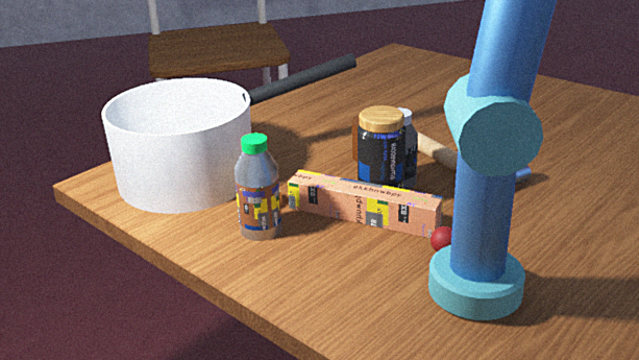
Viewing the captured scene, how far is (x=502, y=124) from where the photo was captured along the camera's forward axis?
59.6cm

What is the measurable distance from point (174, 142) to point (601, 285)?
516 millimetres

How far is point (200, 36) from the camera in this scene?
90.84 inches

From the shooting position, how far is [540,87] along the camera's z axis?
124.0 centimetres

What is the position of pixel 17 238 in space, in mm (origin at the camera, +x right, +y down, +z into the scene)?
(-934, 181, 2069)

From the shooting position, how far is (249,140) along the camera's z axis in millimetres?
788

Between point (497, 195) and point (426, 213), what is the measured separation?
0.173 metres

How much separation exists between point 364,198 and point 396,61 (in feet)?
2.039

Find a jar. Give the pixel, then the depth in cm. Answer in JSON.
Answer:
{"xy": [382, 146], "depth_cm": 83.9}

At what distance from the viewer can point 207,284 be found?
0.763 m

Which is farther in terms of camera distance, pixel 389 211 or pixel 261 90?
pixel 261 90

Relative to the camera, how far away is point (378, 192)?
0.843m

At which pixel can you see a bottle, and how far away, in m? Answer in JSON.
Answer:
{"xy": [257, 190], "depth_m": 0.796}

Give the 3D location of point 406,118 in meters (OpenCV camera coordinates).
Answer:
(0.113, -0.080, 0.891)

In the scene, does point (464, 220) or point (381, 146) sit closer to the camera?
point (464, 220)

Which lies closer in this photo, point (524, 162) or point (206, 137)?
point (524, 162)

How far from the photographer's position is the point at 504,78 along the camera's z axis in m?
0.589

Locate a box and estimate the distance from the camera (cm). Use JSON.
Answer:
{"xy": [366, 202], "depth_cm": 84.0}

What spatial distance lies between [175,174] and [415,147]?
0.317m

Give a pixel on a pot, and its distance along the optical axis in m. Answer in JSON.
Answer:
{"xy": [190, 156], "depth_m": 0.854}

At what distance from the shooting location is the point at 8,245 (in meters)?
2.035
